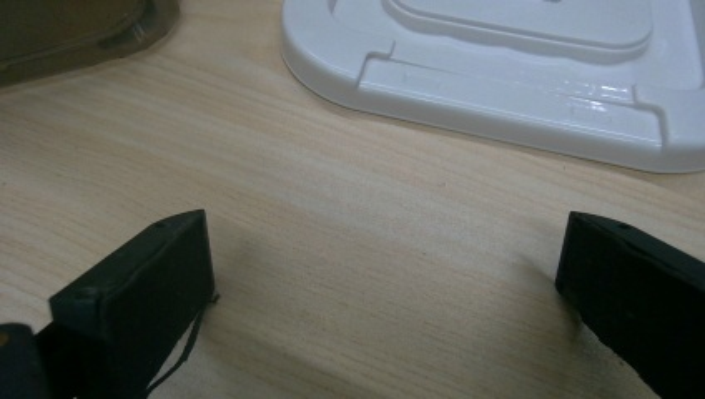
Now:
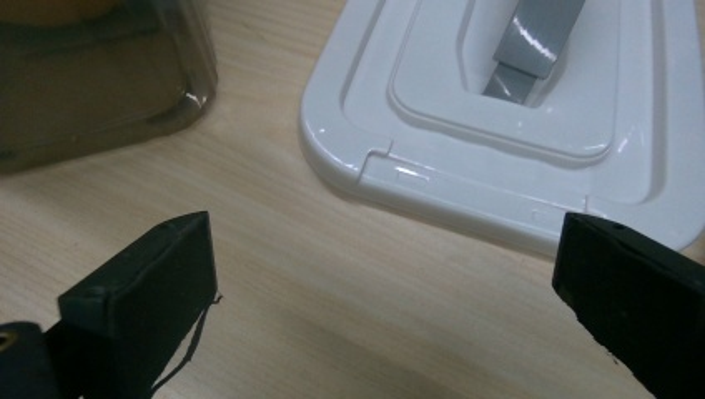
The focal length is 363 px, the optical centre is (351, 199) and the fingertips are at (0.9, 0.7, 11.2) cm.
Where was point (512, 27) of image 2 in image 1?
out of view
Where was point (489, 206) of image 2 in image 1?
[518, 105]
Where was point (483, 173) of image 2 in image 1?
[504, 73]
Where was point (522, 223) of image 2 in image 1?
[559, 121]
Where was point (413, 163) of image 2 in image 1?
[420, 65]
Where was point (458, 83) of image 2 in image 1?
out of view
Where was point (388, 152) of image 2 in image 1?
[389, 53]
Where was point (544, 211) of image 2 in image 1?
[585, 106]
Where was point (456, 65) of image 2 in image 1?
out of view
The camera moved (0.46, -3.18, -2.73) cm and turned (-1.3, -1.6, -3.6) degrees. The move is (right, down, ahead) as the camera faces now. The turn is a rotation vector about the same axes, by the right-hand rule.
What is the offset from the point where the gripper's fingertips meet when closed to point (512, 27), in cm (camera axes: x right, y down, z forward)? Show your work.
Match in image 1: out of view, so can't triangulate
Estimated depth: about 15.1 cm
Right of the camera = (x - centre x) * depth / focal length = (512 - 351) * 15.1 / 363 = 6.7 cm
Down from the camera = (y - centre y) * depth / focal length = (27 - 199) * 15.1 / 363 = -7.2 cm
Offset = (right, down, depth) - fingertips = (6.7, -7.2, 15.1) - (0.9, 0.7, 11.2) = (5.8, -7.9, 3.9) cm
Between the fingers? no
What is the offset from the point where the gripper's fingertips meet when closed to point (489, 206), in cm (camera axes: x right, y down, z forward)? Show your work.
Match in image 1: (518, 105)
Lens distortion: small
Corrected for the turn = (518, 105) rotated by (1.3, 1.6, 3.6) degrees = (537, 106)
Disparity in y = 106 - 206 = -100 px
Pixels from centre = 106 - 199 = -93 px
Depth = (focal length * move down - pixels from centre * move ahead) / disparity = (363 * (-3.18) - (-93) * (-2.73)) / (-100) = (-1154.34 - 253.89) / (-100) = -1408.23 / (-100) = 14.1 cm
Right of the camera = (x - centre x) * depth / focal length = (489 - 351) * 14.1 / 363 = 5.4 cm
Down from the camera = (y - centre y) * depth / focal length = (206 - 199) * 14.1 / 363 = 0.3 cm
Offset = (right, down, depth) - fingertips = (5.4, 0.3, 14.1) - (0.9, 0.7, 11.2) = (4.5, -0.4, 2.9) cm
Between the fingers? no
